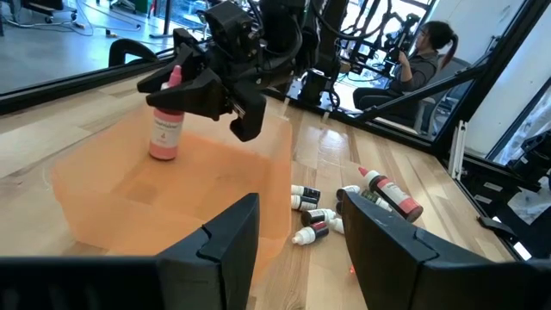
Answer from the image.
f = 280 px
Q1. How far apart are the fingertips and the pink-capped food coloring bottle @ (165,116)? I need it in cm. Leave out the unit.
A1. 26.3

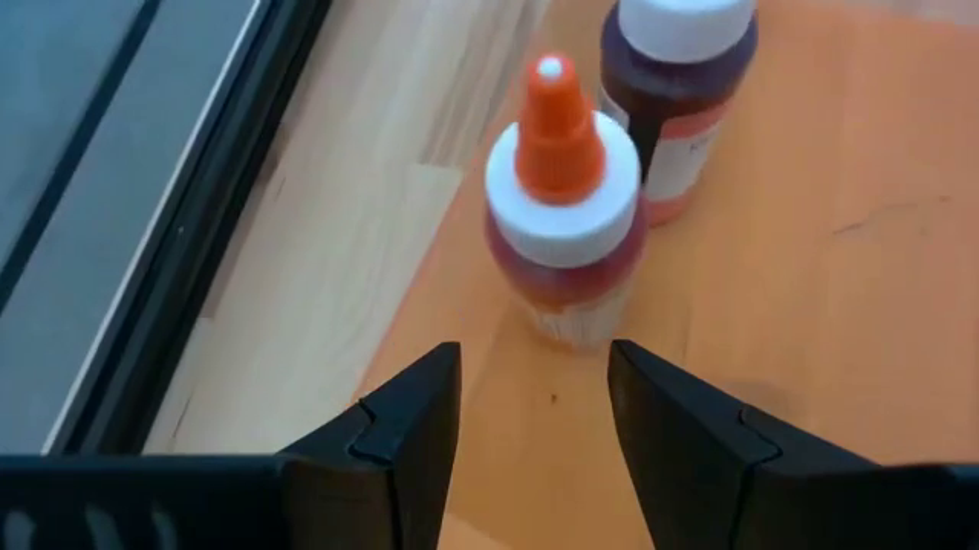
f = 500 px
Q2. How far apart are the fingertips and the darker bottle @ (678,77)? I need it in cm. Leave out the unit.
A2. 7.3

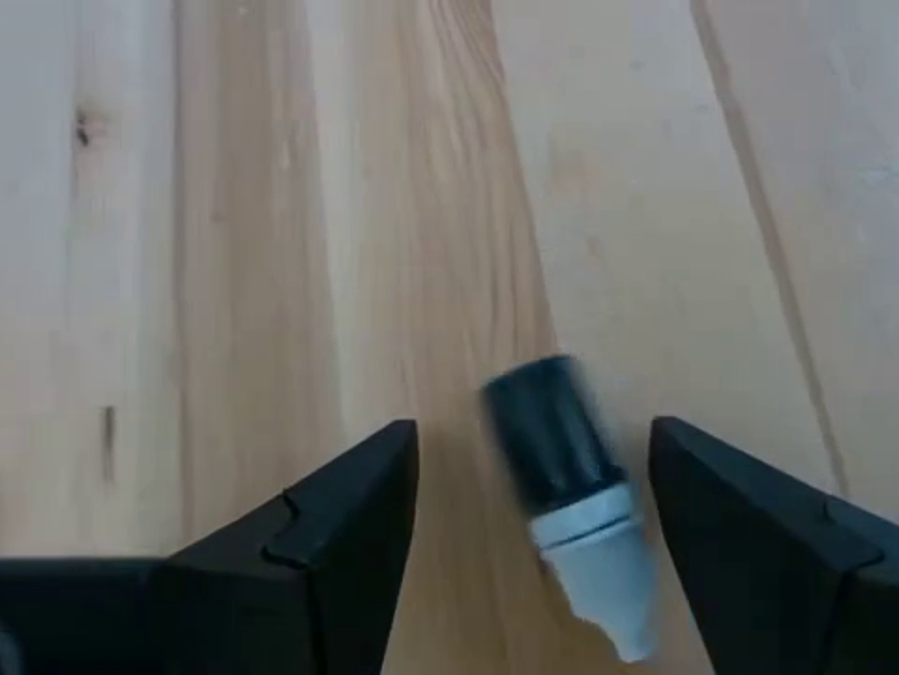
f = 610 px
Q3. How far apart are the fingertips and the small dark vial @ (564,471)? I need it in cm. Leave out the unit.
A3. 1.4

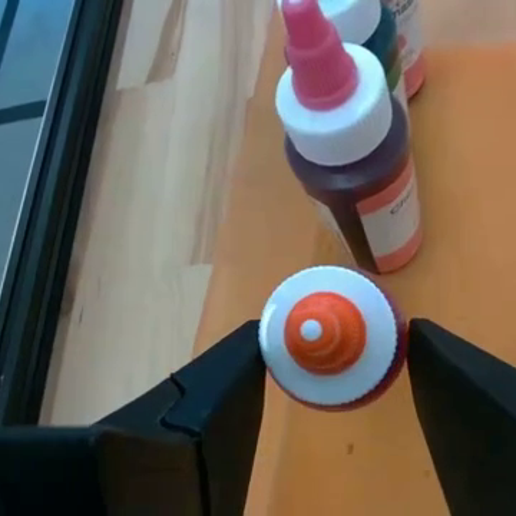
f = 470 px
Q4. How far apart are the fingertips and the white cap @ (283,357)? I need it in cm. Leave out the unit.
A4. 2.1

